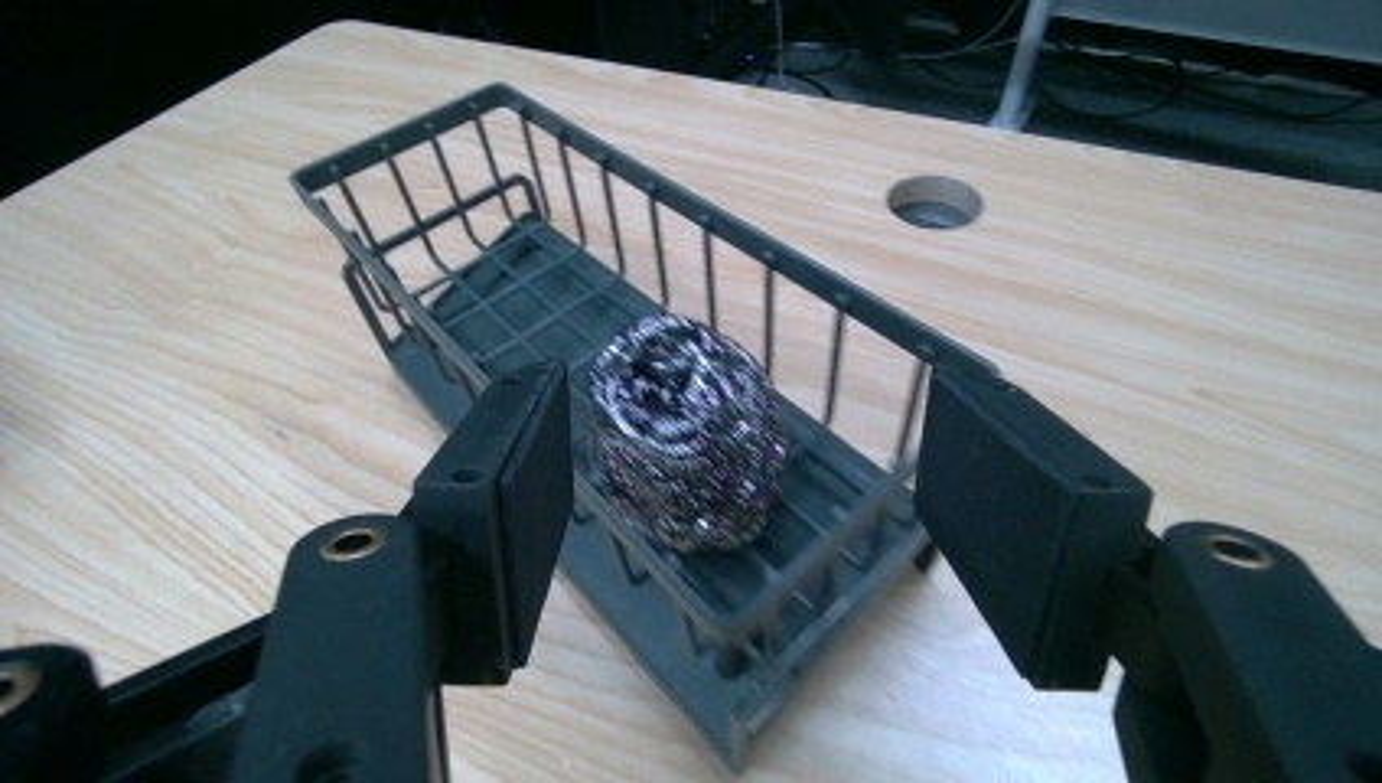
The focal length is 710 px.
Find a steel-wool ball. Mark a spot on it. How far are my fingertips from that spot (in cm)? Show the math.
Where the fingertips would meet: at (745, 445), depth ≈ 11.2 cm
Steel-wool ball: at (686, 429), depth ≈ 16.6 cm
Forward = object depth − fingertip depth = 16.6 − 11.2 = 5.4 cm
Right of the fingertips ≈ -0.9 cm
Down from the fingertips ≈ 0.0 cm
Straight-line distance = √(forward² + right² + down²) = √(5.4² + (-0.9)² + 0.0²) = 5.5 cm
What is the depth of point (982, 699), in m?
0.214
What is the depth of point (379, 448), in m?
0.297
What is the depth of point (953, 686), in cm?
21.7
